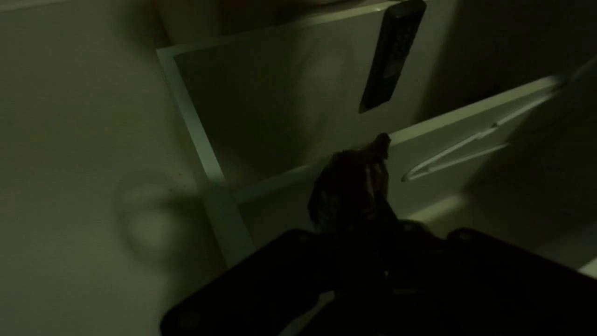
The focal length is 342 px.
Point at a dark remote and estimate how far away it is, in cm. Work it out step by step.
Pixel: (394, 56)
Edge pixels: (374, 50), (405, 61)
Size in the image = √((405 - 374)² + (61 - 50)²) = 33 px
Physical size ≈ 4.9 cm
Distance = focal length × physical size / size in the image = 342 × 4.9 / 33 = 50.8 cm
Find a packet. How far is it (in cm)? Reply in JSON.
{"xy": [340, 191], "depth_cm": 15.2}
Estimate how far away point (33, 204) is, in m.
0.689
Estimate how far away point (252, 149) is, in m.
0.574
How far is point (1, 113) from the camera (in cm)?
77.2
